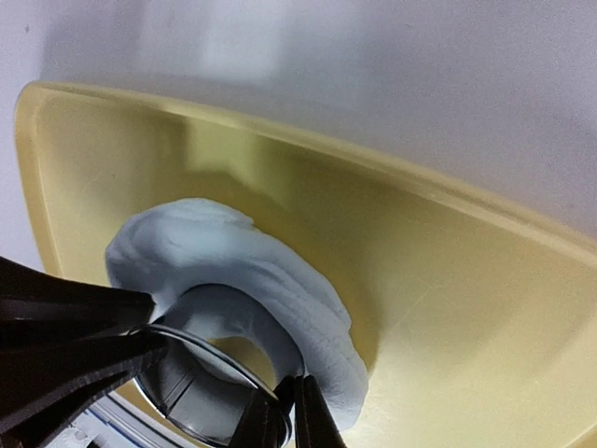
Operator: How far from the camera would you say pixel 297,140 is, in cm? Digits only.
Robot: 7.9
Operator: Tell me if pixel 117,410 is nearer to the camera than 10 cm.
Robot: no
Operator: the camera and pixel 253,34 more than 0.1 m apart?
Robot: no
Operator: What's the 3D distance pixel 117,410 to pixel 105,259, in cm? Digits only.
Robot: 28.8
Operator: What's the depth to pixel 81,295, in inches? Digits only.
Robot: 3.0
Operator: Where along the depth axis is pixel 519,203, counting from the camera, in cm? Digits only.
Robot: 6.4
